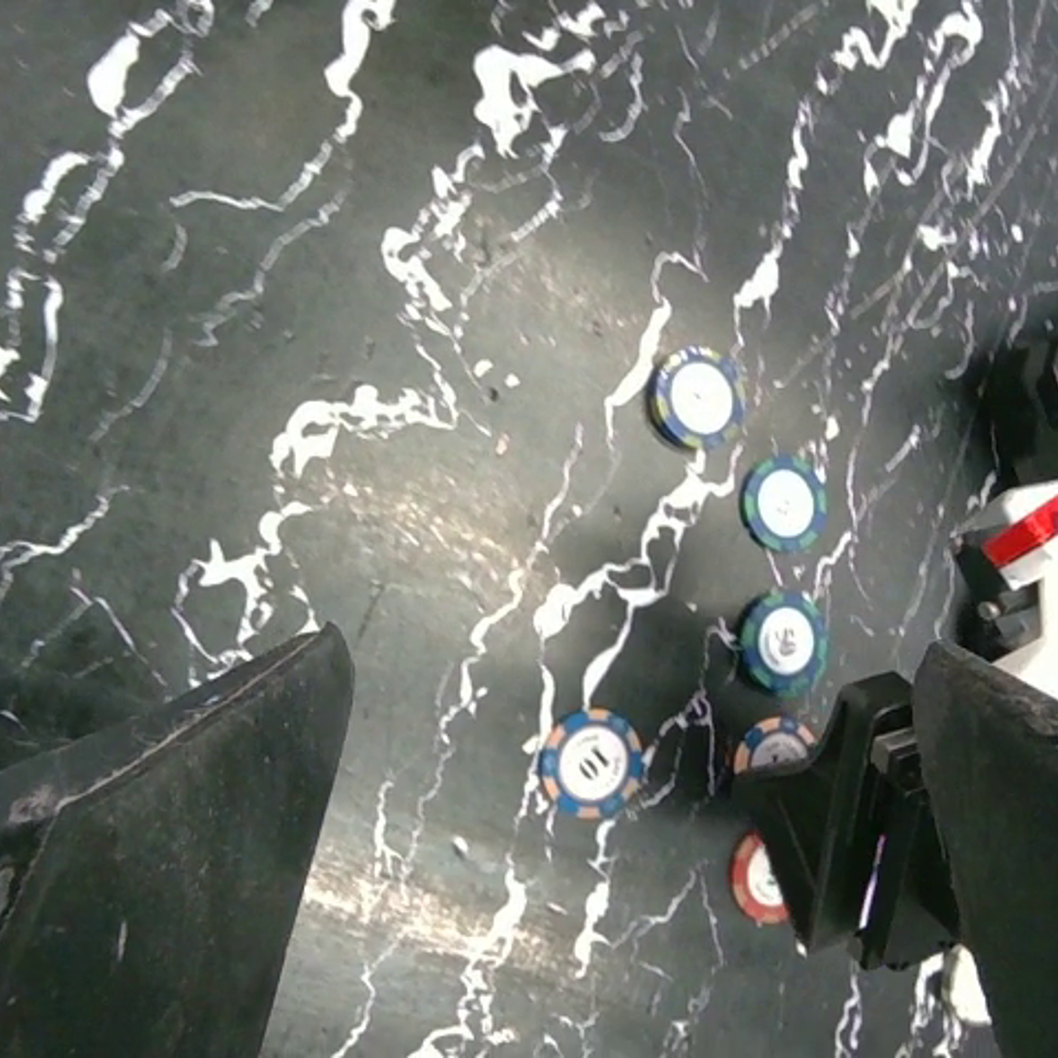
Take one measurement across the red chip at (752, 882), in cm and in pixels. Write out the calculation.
Physical size ≈ 3.6 cm
Edge pixels: (738, 843), (768, 924)
Size in pixels = √((768 - 738)² + (924 - 843)²) = 86 px
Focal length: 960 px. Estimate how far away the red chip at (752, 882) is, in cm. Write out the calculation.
Distance from the camera = focal length · physical size / size in pixels = 960 · 3.6 / 86 = 40.2 cm
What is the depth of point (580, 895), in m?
0.353
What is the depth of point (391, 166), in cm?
33.3
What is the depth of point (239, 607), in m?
0.307
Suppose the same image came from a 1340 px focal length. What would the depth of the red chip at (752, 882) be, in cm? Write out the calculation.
Distance from the camera = focal length · physical size / size in pixels = 1340 · 3.6 / 86 = 56.1 cm
